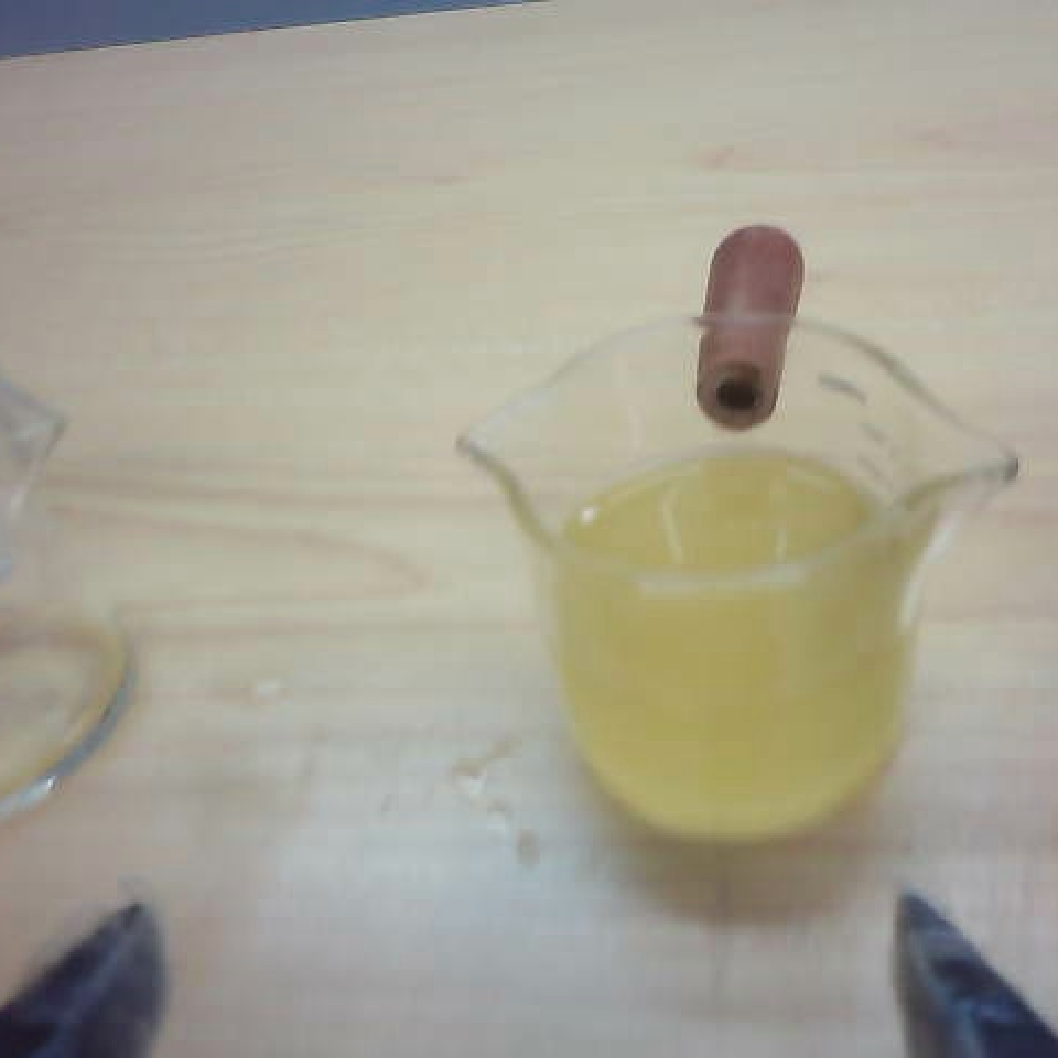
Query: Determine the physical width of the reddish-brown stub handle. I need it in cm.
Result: approximately 1.4 cm
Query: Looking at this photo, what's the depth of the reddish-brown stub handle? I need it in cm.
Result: approximately 18.6 cm
